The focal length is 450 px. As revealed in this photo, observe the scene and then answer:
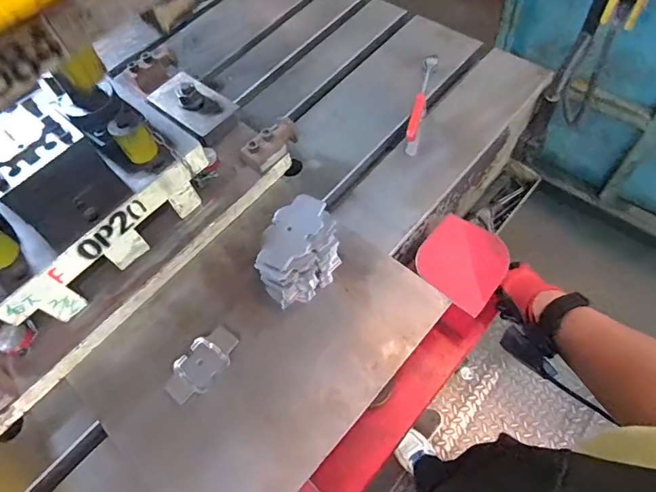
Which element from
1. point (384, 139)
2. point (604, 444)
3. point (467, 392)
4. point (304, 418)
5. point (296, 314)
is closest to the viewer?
point (604, 444)

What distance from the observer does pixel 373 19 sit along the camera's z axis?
3.000 ft

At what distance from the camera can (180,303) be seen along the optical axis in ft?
2.11

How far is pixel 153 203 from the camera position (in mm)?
619

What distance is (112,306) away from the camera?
2.102 ft

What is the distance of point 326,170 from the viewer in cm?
75.8

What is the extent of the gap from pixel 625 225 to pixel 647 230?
0.395 feet

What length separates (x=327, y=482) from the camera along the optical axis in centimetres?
55.4

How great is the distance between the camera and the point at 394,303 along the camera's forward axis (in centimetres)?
62.2

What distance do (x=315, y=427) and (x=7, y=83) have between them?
0.49 m

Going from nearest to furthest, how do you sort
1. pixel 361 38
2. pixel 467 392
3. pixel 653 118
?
pixel 361 38 → pixel 467 392 → pixel 653 118

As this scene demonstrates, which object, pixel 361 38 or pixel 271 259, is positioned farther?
pixel 361 38

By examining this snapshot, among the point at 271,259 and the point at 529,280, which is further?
the point at 529,280

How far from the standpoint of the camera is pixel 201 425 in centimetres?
56.5

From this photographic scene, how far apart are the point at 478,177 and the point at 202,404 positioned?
0.59 metres

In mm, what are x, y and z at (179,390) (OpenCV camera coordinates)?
(-192, 187, 582)

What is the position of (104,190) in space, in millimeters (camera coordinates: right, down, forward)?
(-307, -76, 614)

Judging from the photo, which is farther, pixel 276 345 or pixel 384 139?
pixel 384 139

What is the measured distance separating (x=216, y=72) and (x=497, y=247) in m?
0.64

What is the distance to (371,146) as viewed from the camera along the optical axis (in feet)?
2.46

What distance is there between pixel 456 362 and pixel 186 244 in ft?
1.45

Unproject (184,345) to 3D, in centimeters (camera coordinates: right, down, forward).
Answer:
(-19.5, 13.6, 61.0)

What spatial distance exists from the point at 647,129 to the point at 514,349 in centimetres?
170.4
